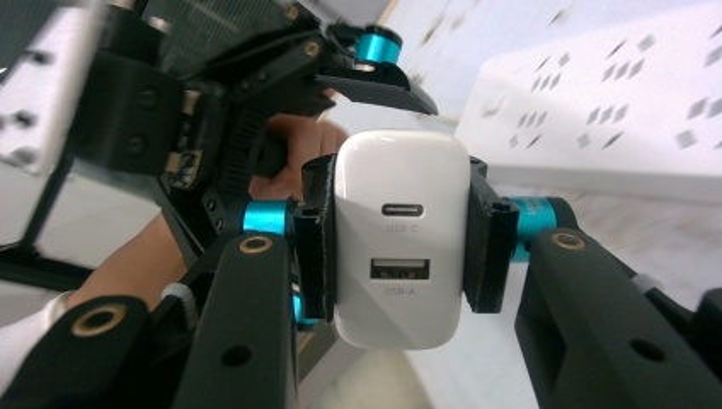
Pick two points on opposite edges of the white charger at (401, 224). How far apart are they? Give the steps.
Actual size ≈ 5.9 cm
Opposite edges: (401, 132), (401, 348)
Size in the image = 348 − 132 = 216 px
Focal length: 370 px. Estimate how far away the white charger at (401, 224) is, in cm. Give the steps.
Distance from the camera = focal length × actual size ÷ size in the image = 370 × 5.9 ÷ 216 = 10.1 cm
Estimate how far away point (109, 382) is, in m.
0.047
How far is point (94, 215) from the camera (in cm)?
186.1
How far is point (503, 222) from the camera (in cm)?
8.3
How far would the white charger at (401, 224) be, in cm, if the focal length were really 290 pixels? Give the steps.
Distance from the camera = focal length × actual size ÷ size in the image = 290 × 5.9 ÷ 216 = 7.9 cm
